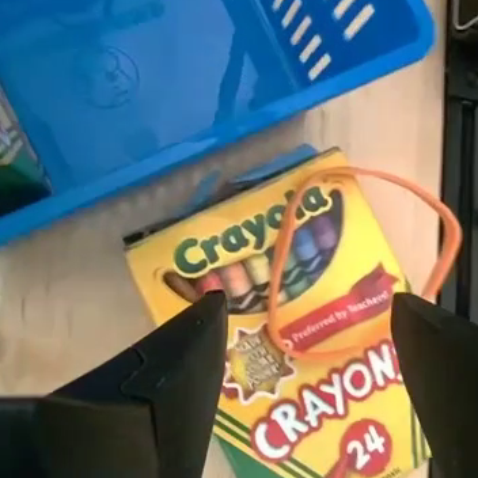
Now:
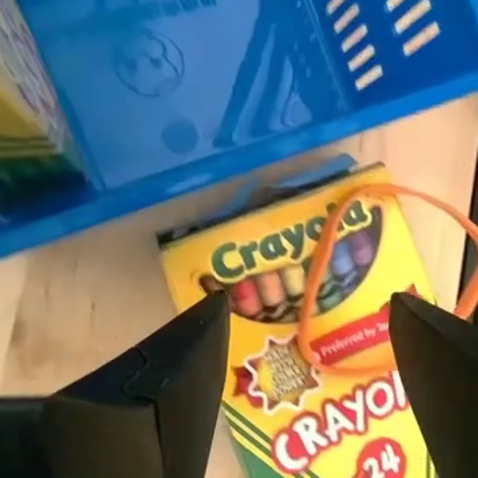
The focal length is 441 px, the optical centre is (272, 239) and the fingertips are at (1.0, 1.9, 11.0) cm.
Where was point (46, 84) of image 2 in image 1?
[0, 103]
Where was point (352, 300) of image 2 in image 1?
[320, 285]
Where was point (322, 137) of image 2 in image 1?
[274, 119]
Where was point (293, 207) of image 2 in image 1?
[252, 198]
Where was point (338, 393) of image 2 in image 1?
[314, 378]
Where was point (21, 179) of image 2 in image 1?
out of view
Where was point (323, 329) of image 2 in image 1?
[293, 315]
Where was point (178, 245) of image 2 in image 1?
[140, 245]
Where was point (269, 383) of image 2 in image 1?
[243, 374]
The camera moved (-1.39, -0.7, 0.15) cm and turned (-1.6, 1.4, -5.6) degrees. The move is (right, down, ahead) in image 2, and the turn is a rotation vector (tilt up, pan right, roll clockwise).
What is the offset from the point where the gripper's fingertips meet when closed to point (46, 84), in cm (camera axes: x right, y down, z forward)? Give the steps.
Match in image 1: (0, 103)
Lens distortion: small
With the camera's turn undone = (0, 103) rotated by (1.6, -1.4, 5.6) degrees = (-2, 60)
Shift in x = -2 - 46 = -48 px
Pixels from centre = -2 - 272 = -274 px
Depth = (focal length * move right - pixels from centre * move ahead) / shift = (441 * (-1.39) - (-274) * 0.15) / (-48) = (-612.99 - (-41.1)) / (-48) = -571.89 / (-48) = 11.9 cm
Right of the camera = (x - centre x) * depth / focal length = (46 - 272) * 11.9 / 441 = -6.1 cm
Down from the camera = (y - centre y) * depth / focal length = (84 - 239) * 11.9 / 441 = -4.2 cm
Offset = (right, down, depth) - fingertips = (-6.1, -4.2, 11.9) - (1.0, 1.9, 11.0) = (-7.1, -6.1, 0.9) cm
Would closing now pinch that exact spot? no
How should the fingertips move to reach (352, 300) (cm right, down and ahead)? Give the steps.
Match in image 1: (320, 285)
Lens distortion: small
With the camera's turn undone = (320, 285) rotated by (1.6, -1.4, 5.6) degrees = (305, 276)
Shift in x = 305 - 352 = -47 px
Pixels from centre = 305 - 272 = 33 px
Depth = (focal length * move right - pixels from centre * move ahead) / shift = (441 * (-1.39) - 33 * 0.15) / (-47) = (-612.99 - 4.95) / (-47) = -617.94 / (-47) = 13.1 cm
Right of the camera = (x - centre x) * depth / focal length = (352 - 272) * 13.1 / 441 = 2.4 cm
Down from the camera = (y - centre y) * depth / focal length = (300 - 239) * 13.1 / 441 = 1.8 cm
Offset = (right, down, depth) - fingertips = (2.4, 1.8, 13.1) - (1.0, 1.9, 11.0) = (1.4, -0.1, 2.1) cm
Would closing now pinch that exact spot? no
